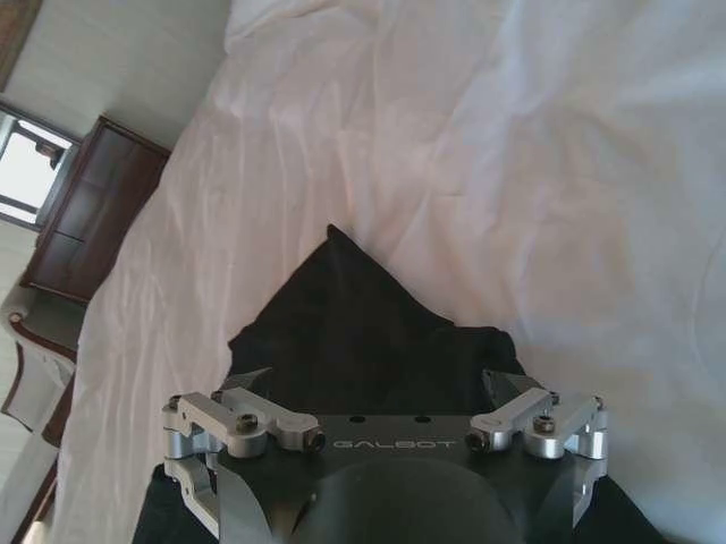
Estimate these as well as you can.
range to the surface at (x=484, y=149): 0.321 m
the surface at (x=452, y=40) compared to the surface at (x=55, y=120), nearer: The surface at (x=452, y=40)
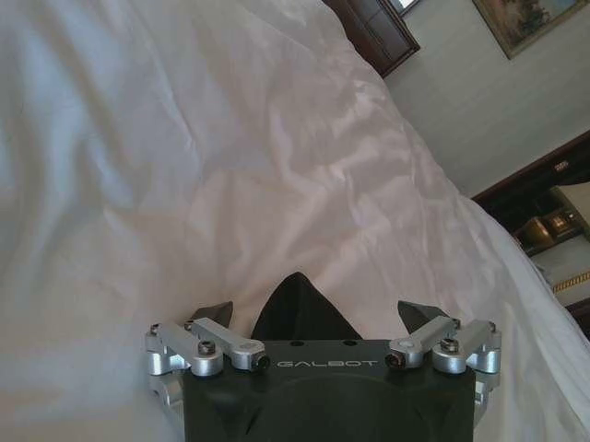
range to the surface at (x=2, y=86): 0.129 m
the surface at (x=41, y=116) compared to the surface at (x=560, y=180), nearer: The surface at (x=41, y=116)
